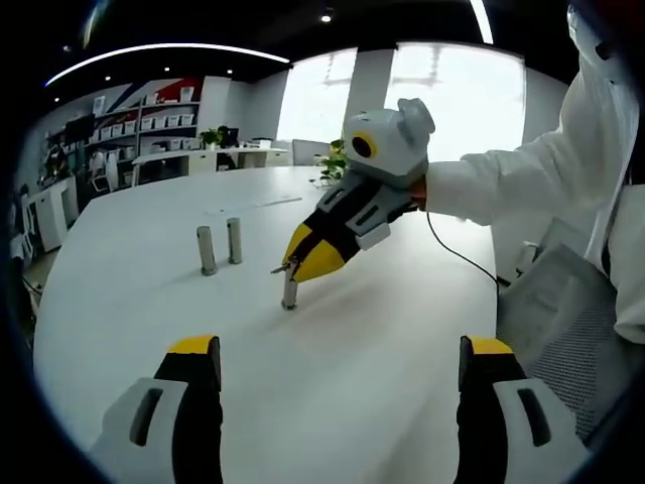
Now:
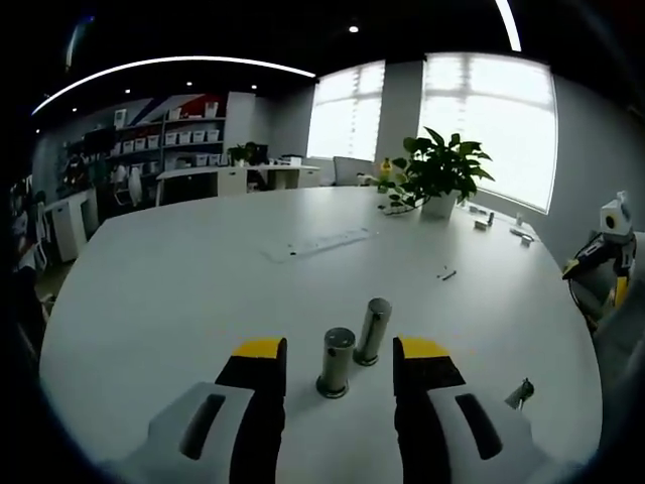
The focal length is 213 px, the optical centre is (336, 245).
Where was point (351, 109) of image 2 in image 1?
[321, 94]
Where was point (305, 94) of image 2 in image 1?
[279, 79]
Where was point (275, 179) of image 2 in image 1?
[244, 162]
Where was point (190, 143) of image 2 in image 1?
[165, 128]
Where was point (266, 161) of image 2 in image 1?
[236, 144]
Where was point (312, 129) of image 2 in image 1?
[283, 113]
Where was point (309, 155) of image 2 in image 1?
[279, 138]
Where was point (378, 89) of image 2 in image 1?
[348, 75]
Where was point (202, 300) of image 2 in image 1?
[158, 235]
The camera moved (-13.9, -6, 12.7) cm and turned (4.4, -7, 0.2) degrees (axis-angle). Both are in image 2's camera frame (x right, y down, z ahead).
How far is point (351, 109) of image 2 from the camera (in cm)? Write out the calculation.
Same point in image 1: (321, 94)
Lens distortion: too large to triangulate
Estimated depth ≈ 303.0 cm
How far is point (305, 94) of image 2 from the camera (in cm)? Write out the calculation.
Same point in image 1: (279, 79)
Lens distortion: too large to triangulate
Estimated depth ≈ 373.2 cm
